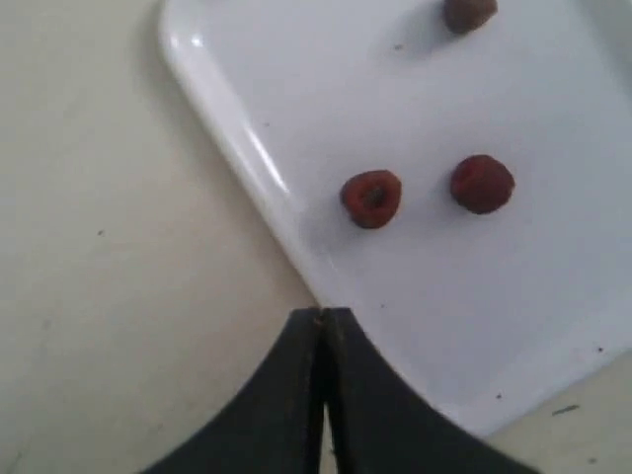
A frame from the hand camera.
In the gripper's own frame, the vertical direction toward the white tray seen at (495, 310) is down.
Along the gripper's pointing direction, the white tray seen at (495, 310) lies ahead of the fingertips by 11cm.
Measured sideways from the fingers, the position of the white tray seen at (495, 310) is 9cm to the right.
